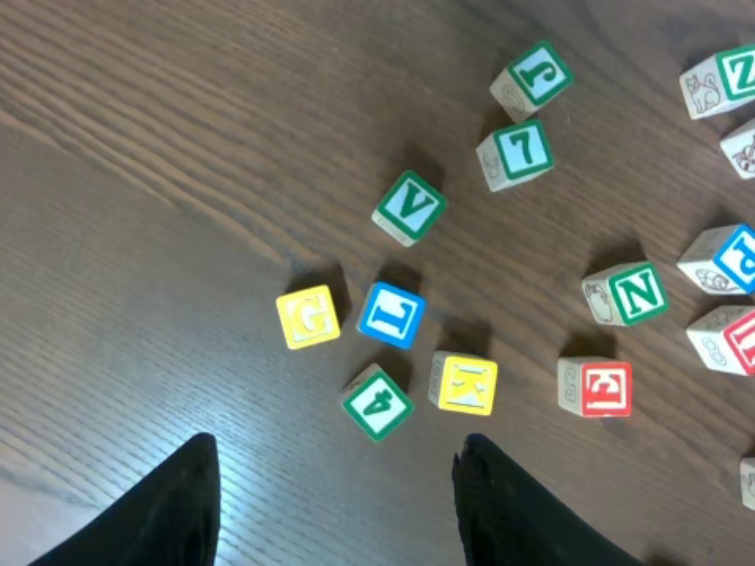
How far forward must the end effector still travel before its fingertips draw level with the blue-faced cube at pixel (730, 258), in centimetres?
19.7
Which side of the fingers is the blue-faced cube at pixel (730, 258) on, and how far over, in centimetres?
right 22.8
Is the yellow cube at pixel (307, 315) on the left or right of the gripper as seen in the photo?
left
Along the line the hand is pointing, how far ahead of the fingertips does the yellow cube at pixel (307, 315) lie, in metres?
0.176
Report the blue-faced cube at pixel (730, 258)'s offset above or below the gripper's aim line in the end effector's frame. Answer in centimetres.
down 4.3
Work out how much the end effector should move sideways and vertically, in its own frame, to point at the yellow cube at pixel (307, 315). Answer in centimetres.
left 1.4 / down 6.8
